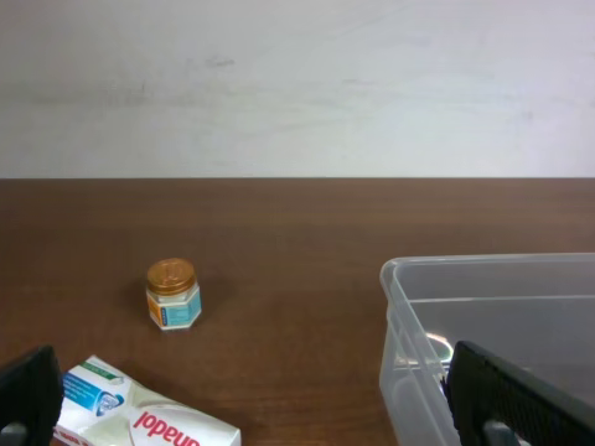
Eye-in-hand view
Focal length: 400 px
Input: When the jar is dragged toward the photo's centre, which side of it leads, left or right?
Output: Right.
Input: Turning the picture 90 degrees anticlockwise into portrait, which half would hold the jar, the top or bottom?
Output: Bottom.
